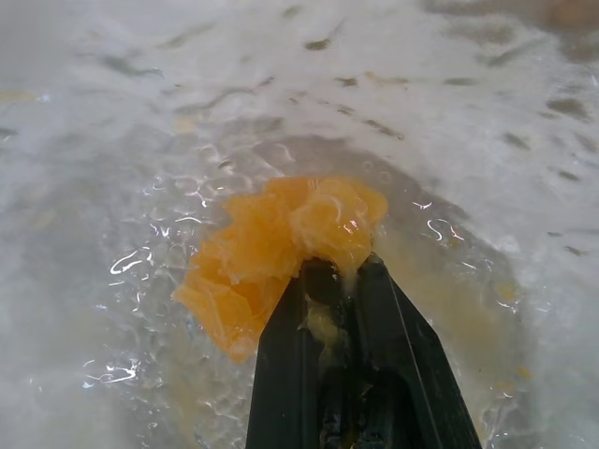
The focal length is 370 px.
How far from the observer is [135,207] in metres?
0.12

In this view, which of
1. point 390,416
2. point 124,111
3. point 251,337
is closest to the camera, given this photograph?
point 390,416

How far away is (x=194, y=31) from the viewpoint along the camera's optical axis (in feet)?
0.34

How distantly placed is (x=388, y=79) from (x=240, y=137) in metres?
0.04

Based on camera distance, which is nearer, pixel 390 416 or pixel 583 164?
pixel 390 416

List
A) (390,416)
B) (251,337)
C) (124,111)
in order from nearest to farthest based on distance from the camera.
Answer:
(390,416), (251,337), (124,111)

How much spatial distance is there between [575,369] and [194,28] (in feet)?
0.46

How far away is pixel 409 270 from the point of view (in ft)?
0.34

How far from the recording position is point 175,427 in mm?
122

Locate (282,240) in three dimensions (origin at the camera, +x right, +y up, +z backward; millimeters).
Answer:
(-4, -4, -87)

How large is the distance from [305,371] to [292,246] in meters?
0.03

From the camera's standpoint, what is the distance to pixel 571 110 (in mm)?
88

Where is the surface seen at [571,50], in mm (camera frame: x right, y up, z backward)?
(66, 42, -87)

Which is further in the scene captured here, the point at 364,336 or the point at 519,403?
the point at 519,403

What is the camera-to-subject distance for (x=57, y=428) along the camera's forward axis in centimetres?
12.9

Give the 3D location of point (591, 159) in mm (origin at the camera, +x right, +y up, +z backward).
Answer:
(71, 16, -88)

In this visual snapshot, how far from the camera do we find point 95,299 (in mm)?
123

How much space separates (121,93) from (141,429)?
11.1 cm

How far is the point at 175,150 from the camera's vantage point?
114 mm

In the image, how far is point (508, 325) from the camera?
100 millimetres

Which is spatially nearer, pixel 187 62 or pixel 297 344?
pixel 297 344

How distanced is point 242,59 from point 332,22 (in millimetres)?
26

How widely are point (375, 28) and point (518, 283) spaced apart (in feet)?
0.26
